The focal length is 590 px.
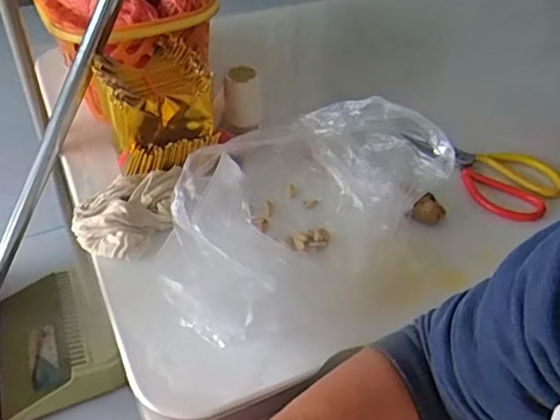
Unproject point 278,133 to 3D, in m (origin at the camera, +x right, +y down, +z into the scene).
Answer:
(-0.002, -0.088, 0.679)

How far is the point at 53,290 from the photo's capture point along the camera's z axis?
1064 millimetres

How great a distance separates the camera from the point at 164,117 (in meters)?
0.664

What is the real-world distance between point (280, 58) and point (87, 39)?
555mm

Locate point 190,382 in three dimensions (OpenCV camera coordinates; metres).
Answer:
(-0.077, 0.148, 0.508)

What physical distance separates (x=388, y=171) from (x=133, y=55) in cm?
35.9

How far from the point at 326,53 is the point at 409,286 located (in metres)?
0.758

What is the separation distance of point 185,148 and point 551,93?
36.17 inches

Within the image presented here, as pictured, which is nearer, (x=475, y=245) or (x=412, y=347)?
(x=412, y=347)

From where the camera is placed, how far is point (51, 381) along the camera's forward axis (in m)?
1.028

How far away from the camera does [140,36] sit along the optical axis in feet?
2.379

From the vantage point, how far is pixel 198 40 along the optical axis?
0.825 m

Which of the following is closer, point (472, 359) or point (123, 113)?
point (472, 359)

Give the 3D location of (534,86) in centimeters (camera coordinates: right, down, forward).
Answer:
(54.1, -26.2, 123.3)

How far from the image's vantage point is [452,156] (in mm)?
623

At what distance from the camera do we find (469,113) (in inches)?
48.95

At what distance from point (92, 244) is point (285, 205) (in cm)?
21.5

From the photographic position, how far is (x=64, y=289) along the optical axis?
106.3 centimetres

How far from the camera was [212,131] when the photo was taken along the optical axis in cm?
68.0

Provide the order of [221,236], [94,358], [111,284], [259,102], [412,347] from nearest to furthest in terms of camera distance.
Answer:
[412,347], [221,236], [111,284], [259,102], [94,358]

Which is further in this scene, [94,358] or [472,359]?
[94,358]

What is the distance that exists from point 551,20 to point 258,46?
602 mm

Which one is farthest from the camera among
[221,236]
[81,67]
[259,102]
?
[259,102]
